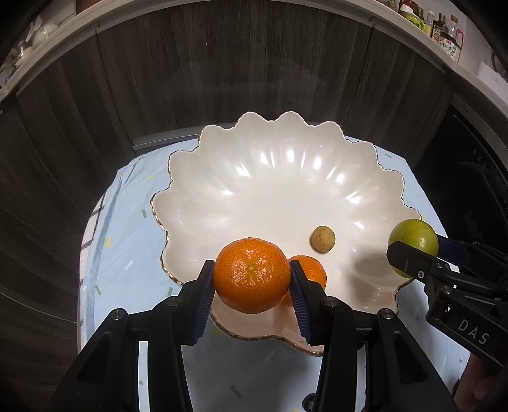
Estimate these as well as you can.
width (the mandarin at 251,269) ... 42 millimeters
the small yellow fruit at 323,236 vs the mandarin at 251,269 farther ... the small yellow fruit
